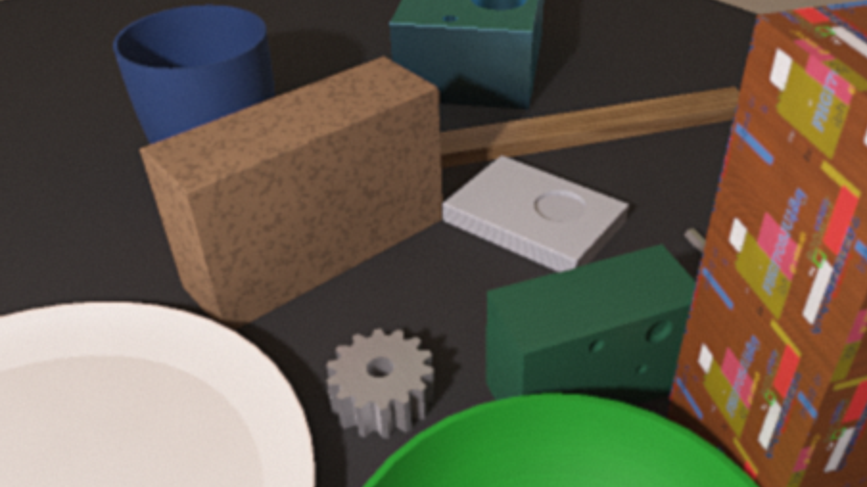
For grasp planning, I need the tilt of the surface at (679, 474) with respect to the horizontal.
63°.
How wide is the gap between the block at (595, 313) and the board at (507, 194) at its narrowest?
53 millimetres.
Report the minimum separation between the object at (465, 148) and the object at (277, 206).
11 millimetres.
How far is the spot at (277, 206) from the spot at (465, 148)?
172 millimetres.
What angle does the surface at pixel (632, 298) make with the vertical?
90°.
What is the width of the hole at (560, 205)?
32 millimetres.
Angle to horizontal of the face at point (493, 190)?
0°.
